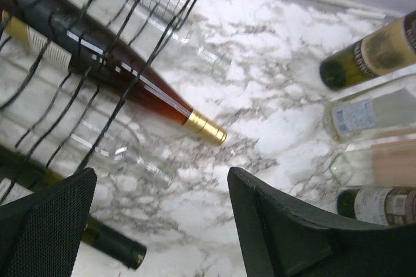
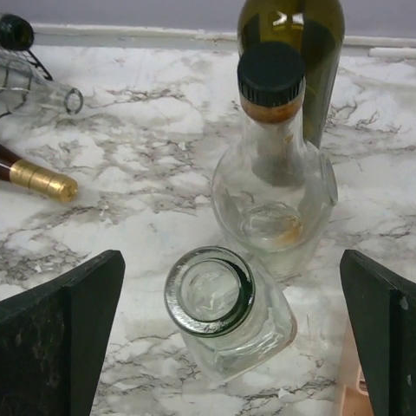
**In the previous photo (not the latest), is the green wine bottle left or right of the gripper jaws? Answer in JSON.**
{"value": "right"}

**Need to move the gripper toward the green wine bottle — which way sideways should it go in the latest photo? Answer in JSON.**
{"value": "right"}

